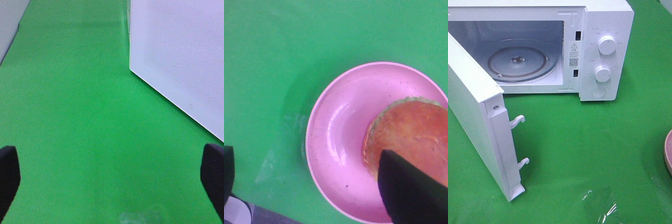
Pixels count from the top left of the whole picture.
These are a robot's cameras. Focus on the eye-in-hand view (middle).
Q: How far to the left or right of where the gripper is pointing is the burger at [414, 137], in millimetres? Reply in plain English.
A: Relative to the jaws, the side-to-side position of the burger at [414, 137] is 106mm to the right.
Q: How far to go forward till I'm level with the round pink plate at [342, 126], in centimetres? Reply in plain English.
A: Measured along the approach axis, the fingertips are short of the round pink plate at [342, 126] by 18.4cm.
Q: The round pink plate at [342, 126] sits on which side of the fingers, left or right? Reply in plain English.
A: For alignment with the round pink plate at [342, 126], the direction of travel is right.
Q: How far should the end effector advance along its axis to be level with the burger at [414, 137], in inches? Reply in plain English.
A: The remaining forward travel before the fingers are even with the burger at [414, 137] is 4.0in.
